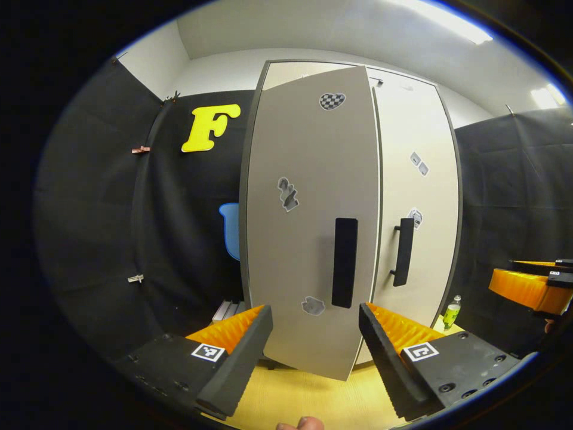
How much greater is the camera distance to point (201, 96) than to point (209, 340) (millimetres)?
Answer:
749
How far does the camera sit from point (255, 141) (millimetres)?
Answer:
392
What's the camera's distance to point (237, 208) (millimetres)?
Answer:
893
